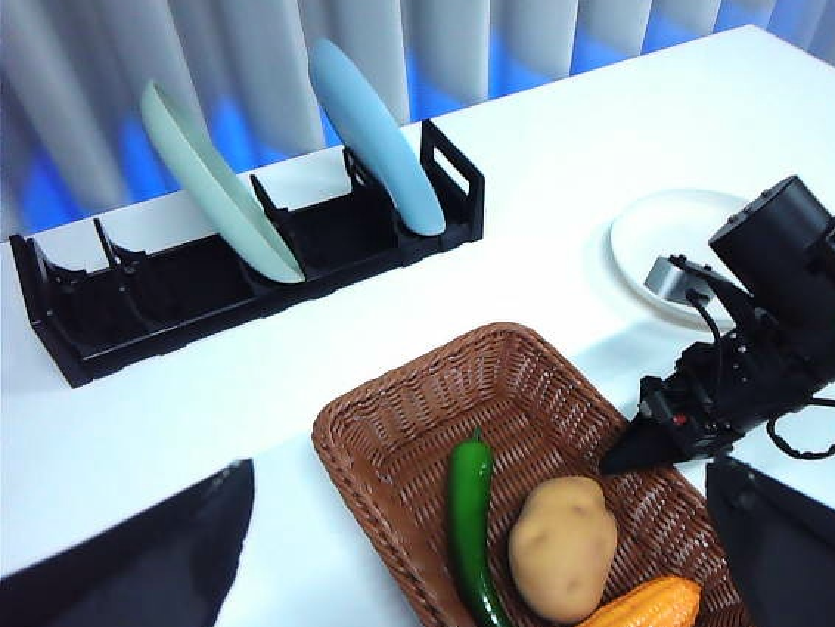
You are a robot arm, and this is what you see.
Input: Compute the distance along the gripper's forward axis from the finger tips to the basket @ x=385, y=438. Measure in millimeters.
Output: 352 mm more.
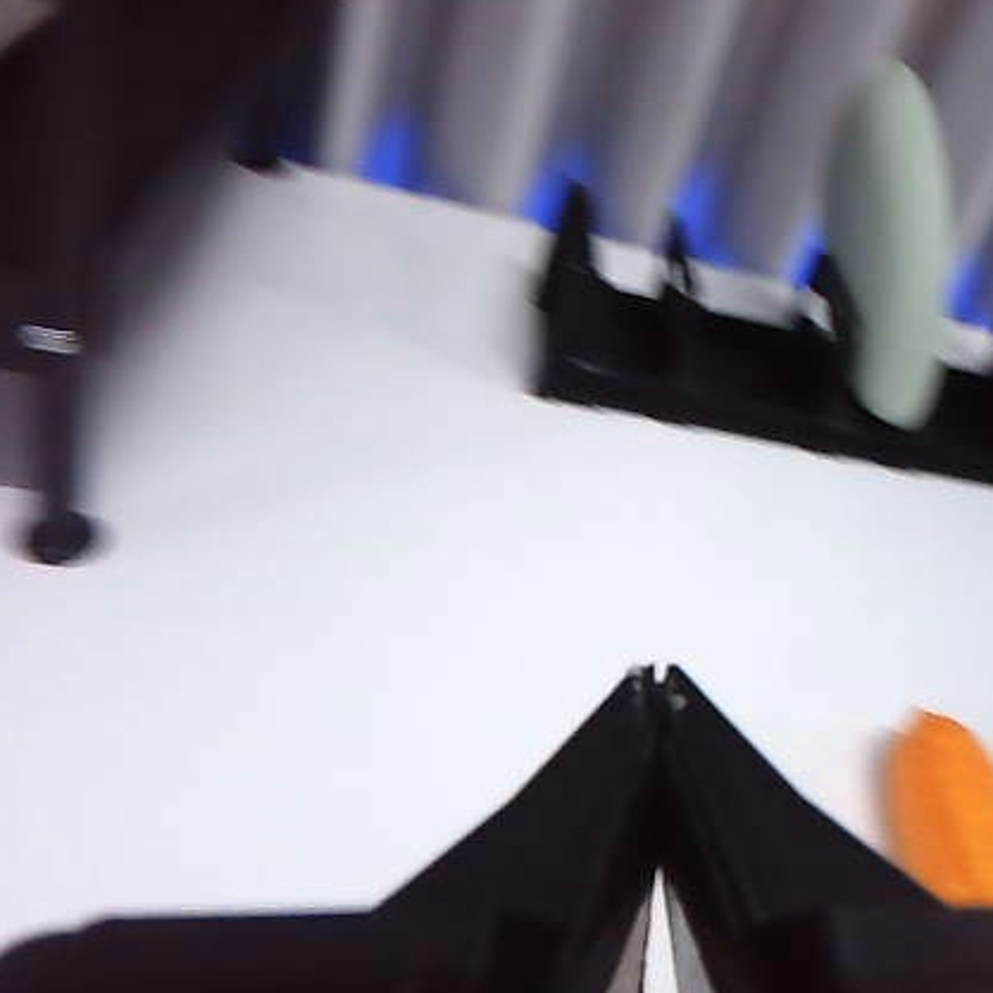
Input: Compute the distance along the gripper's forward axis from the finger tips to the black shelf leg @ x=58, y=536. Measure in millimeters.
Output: 238 mm more.
